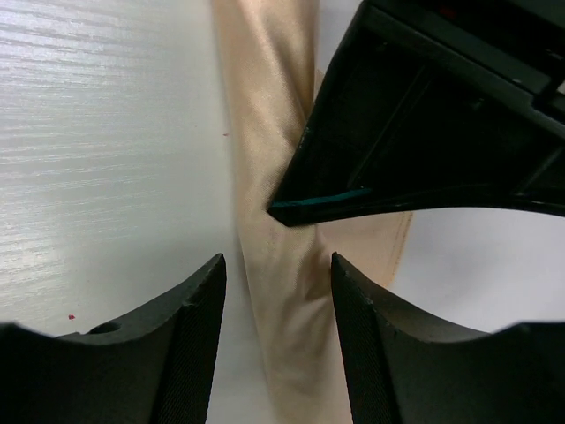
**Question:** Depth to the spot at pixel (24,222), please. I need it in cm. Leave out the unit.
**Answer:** 12.2

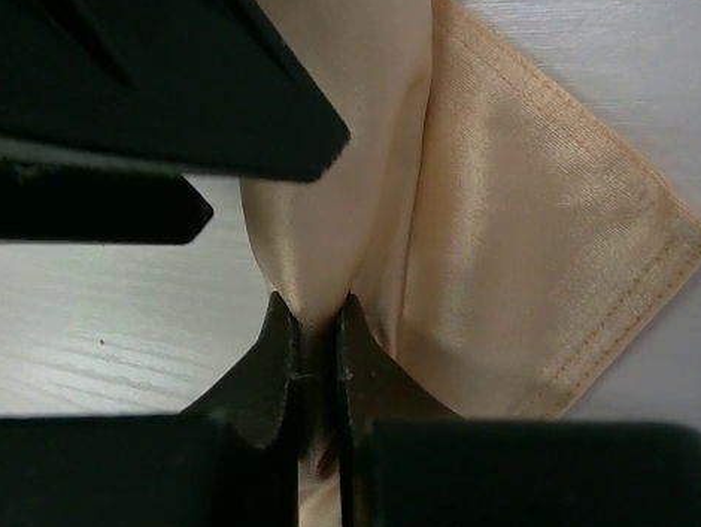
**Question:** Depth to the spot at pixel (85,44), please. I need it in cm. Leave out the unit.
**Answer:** 6.9

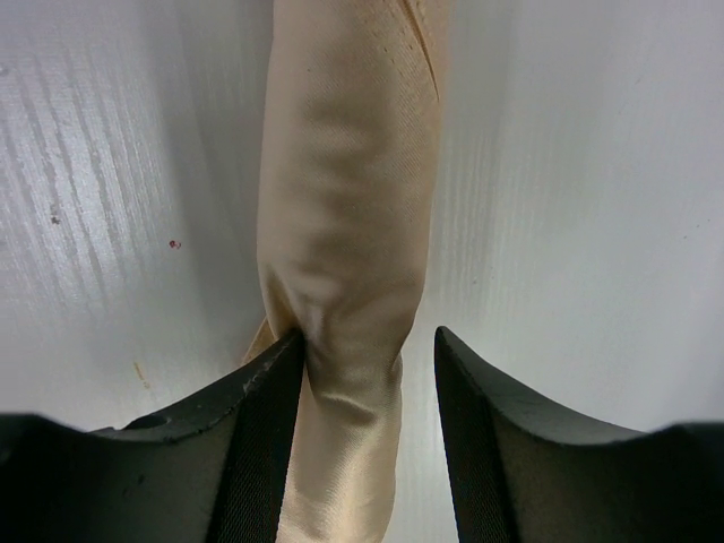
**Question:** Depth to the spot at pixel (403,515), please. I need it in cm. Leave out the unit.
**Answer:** 22.4

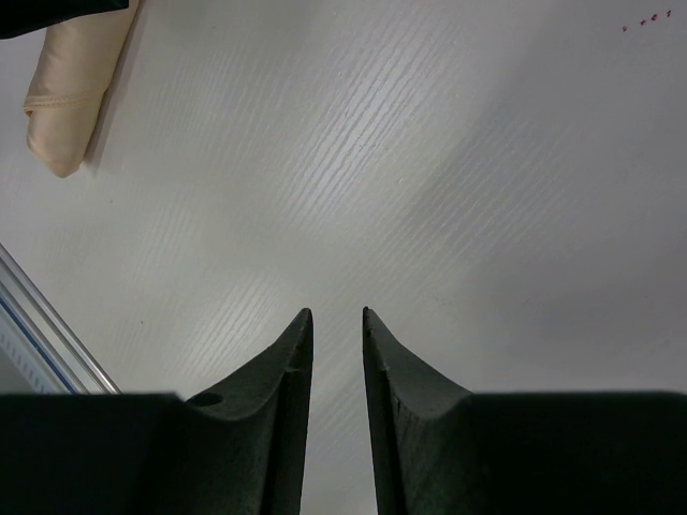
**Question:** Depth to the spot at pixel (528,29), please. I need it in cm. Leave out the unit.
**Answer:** 16.1

